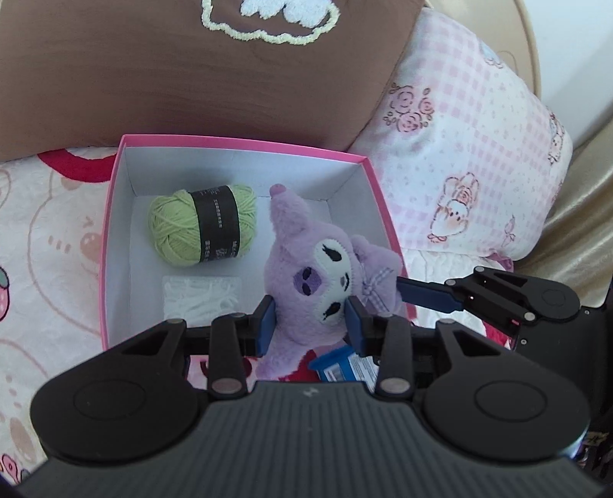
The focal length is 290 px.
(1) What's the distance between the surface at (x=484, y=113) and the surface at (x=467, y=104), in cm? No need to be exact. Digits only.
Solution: 5
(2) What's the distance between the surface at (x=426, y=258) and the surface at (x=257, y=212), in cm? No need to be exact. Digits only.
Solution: 30
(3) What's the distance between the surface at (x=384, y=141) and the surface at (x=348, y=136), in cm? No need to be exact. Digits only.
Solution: 5
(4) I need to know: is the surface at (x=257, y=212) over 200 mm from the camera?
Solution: yes
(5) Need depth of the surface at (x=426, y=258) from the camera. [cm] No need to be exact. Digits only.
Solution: 47
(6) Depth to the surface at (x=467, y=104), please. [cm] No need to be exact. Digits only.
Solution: 36
